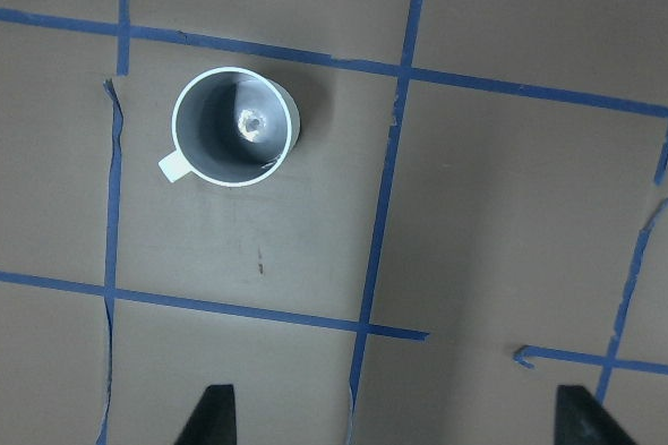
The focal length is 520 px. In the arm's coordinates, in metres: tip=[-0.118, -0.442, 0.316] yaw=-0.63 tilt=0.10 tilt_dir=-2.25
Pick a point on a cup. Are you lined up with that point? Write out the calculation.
Cup: pixel (236, 120)
Going straight down, the gripper lands at: (366, 201)
Offset right in the image ≈ -0.114 m
Offset up in the image ≈ 0.073 m
Image right, in the arm's axes = (cos(yaw), sin(yaw)) = (cos(-0.63), sin(-0.63)) = (0.808, -0.589)
Image up, in the arm's axes = (-sin(yaw), cos(yaw)) = (0.589, 0.808)
Move = offset right * image right + offset up * image up = -0.114 * (0.808, -0.589) + 0.073 * (0.589, 0.808) = (-0.049, 0.126) m
New position = tip + move = (-0.118, -0.442) + (-0.049, 0.126) = (-0.167, -0.316) m
Length of the move = sqrt((-0.049)^2 + 0.126^2) = 0.135 m
Lined up (within 0.02 m)? 0.135 >= 0.02, so no
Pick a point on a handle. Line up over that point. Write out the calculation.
Handle: pixel (174, 165)
Going straight down, the gripper lands at: (366, 201)
Offset right in the image ≈ -0.169 m
Offset up in the image ≈ 0.034 m
Image right, in the arm's axes = (cos(yaw), sin(yaw)) = (cos(-0.63), sin(-0.63)) = (0.808, -0.589)
Image up, in the arm's axes = (-sin(yaw), cos(yaw)) = (0.589, 0.808)
Move = offset right * image right + offset up * image up = -0.169 * (0.808, -0.589) + 0.034 * (0.589, 0.808) = (-0.117, 0.127) m
New position = tip + move = (-0.118, -0.442) + (-0.117, 0.127) = (-0.235, -0.315) m
Length of the move = sqrt((-0.117)^2 + 0.127^2) = 0.173 m
Already lined up (within 0.02 m)? 0.173 >= 0.02, so no
